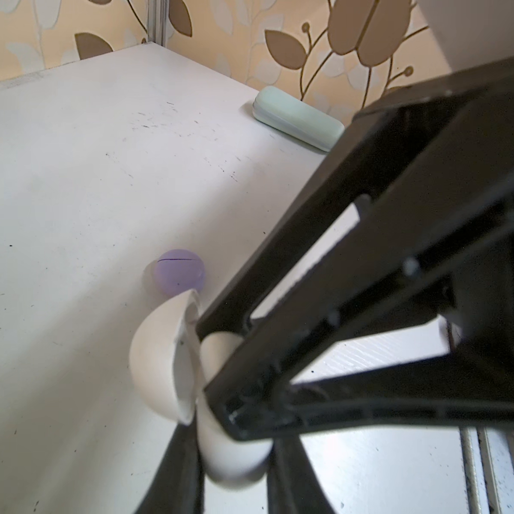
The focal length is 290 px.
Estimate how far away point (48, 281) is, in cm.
25.9
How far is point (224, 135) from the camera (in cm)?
50.1
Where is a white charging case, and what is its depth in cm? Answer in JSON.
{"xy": [232, 444], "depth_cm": 6.9}
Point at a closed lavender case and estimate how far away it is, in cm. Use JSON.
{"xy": [180, 273], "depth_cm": 27.4}
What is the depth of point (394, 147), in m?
0.08
